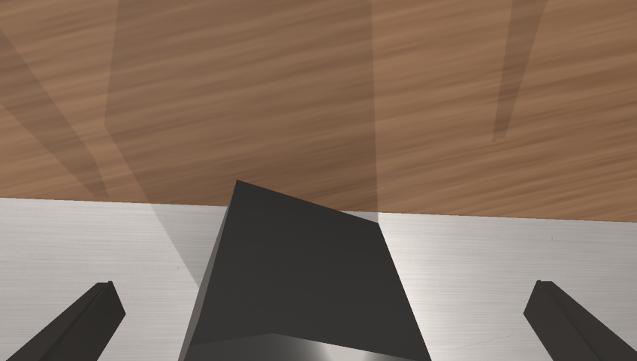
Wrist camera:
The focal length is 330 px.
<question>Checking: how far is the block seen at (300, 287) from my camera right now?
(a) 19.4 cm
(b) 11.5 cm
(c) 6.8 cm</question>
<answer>(c) 6.8 cm</answer>
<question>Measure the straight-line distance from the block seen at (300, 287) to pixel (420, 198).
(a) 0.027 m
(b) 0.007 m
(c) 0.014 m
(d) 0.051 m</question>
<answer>(d) 0.051 m</answer>
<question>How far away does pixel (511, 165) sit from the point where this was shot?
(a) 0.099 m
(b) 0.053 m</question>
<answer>(a) 0.099 m</answer>
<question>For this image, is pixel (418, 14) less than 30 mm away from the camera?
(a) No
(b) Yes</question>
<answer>(a) No</answer>
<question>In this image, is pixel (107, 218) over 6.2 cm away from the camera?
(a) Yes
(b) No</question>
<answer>(a) Yes</answer>
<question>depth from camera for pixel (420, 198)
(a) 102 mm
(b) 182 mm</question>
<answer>(a) 102 mm</answer>
